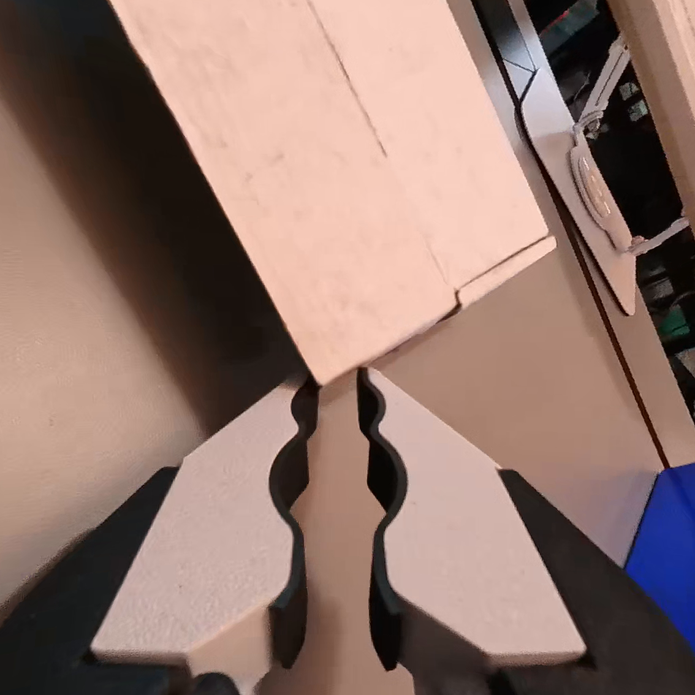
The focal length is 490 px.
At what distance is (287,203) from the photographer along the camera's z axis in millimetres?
120

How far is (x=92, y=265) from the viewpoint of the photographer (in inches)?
5.08

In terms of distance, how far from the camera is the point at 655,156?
5.110 ft

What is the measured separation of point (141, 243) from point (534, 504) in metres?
0.121

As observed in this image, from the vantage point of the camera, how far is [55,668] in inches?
2.17

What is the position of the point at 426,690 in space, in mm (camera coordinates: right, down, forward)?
(12, 52, 68)

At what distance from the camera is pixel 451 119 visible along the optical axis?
0.181m

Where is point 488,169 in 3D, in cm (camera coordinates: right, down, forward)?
(5.0, -6.1, 19.0)

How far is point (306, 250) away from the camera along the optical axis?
12.0 cm

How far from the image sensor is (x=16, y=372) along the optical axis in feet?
0.350

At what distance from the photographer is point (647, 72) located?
0.381 metres

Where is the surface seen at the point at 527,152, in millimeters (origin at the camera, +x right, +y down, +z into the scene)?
(146, -151, 430)

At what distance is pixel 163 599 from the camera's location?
0.065 m
